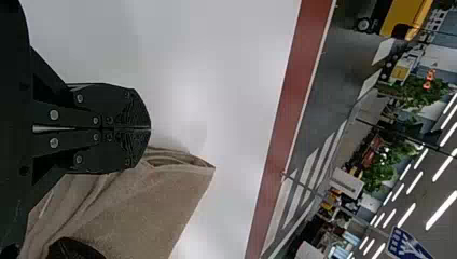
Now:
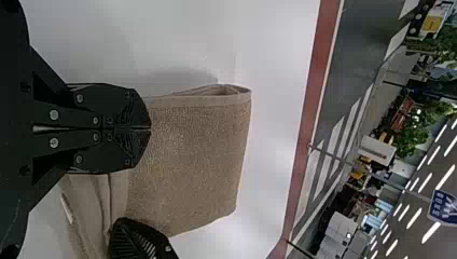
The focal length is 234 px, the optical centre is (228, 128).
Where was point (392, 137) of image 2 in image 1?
[362, 172]
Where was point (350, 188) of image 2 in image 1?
[320, 218]
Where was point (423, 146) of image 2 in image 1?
[388, 182]
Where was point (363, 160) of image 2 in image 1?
[334, 191]
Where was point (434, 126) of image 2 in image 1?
[399, 165]
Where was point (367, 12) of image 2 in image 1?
[343, 55]
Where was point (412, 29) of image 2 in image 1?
[383, 75]
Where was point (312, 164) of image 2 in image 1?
[284, 191]
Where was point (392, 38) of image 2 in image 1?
[366, 80]
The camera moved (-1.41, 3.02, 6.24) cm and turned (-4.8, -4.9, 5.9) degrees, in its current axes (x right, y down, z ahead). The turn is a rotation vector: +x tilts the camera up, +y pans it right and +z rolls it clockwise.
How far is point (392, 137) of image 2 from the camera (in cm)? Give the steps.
Match in image 1: (362, 172)
Lens distortion: small
Without the rotation = (362, 172) rotated by (4.8, 4.9, -5.9) degrees = (392, 138)
Parallax in y = 138 − 137 = 1 px, too small to triangulate
Estimated depth ≈ 813.1 cm
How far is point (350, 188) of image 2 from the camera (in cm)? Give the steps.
Match in image 1: (320, 218)
Lens distortion: small
Without the rotation = (320, 218) rotated by (4.8, 4.9, -5.9) degrees = (349, 188)
Parallax in x = 349 − 350 = -1 px, too small to triangulate
Estimated depth ≈ 790.0 cm
